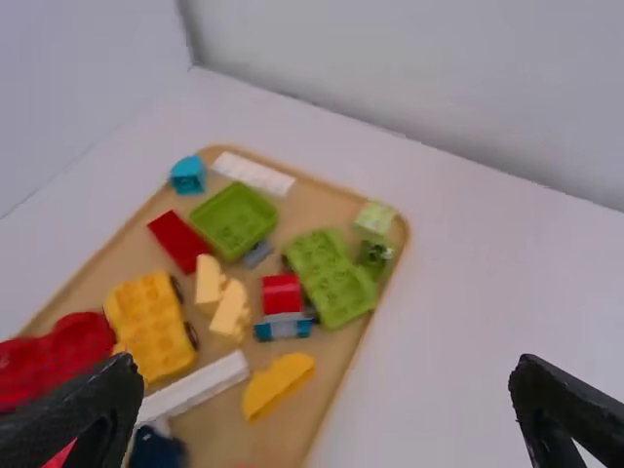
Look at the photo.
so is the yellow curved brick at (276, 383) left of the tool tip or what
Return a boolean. True
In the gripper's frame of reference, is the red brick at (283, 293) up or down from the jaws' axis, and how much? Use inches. For the arm to point straight at the red brick at (283, 293), its up/down shift in the tool frame is 4.6 inches down.
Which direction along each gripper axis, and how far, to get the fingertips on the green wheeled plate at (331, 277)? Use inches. Measured from the fingertips in the gripper's own frame, the green wheeled plate at (331, 277) lies 0.4 inches to the right, 4.3 inches down and 8.7 inches forward.
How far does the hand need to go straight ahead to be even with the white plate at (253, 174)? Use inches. Roughly 13.8 inches ahead of the tips.
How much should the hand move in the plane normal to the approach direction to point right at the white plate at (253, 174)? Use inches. To line the gripper up with the white plate at (253, 174) in its own frame, it should move 3.0 inches to the left and 2.1 inches down.
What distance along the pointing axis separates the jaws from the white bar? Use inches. Approx. 5.1 inches.
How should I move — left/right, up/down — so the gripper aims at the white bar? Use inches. Adjust 3.6 inches to the left and 5.6 inches down.
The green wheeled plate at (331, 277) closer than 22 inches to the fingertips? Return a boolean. True
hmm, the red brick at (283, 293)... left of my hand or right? For the red brick at (283, 293), it's left.
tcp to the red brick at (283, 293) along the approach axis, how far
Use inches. 8.0 inches.
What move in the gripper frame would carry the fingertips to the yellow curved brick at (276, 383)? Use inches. The TCP reaches the yellow curved brick at (276, 383) after a tool-frame translation of 1.3 inches to the left, 5.9 inches down and 5.4 inches forward.
